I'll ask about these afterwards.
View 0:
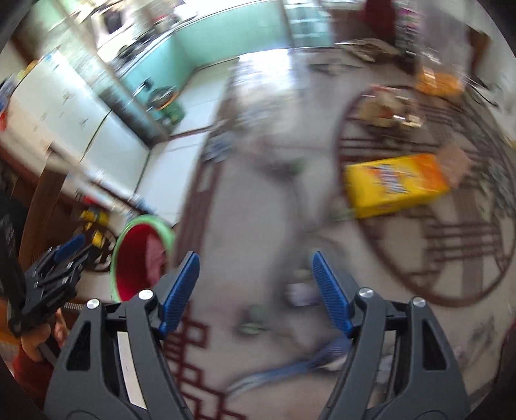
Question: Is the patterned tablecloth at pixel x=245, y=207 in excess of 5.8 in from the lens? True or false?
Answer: True

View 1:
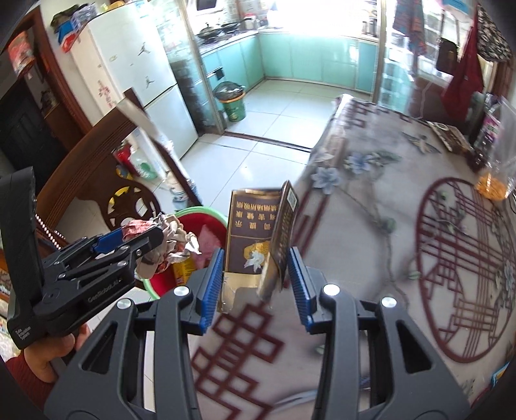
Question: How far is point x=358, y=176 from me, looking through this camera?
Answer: 13.8 in

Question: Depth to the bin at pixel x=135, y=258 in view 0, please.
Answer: 19.0 in

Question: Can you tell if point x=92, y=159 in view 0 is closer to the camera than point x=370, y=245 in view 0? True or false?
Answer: False

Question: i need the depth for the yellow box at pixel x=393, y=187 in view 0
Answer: 7.4 in

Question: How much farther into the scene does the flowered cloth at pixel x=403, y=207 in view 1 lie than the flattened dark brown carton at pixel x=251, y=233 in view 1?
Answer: 6.8 in

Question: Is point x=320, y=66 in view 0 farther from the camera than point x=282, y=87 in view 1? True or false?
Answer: False

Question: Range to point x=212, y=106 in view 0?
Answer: 66.4 in

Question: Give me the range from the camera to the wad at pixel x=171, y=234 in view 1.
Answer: 7.6 in

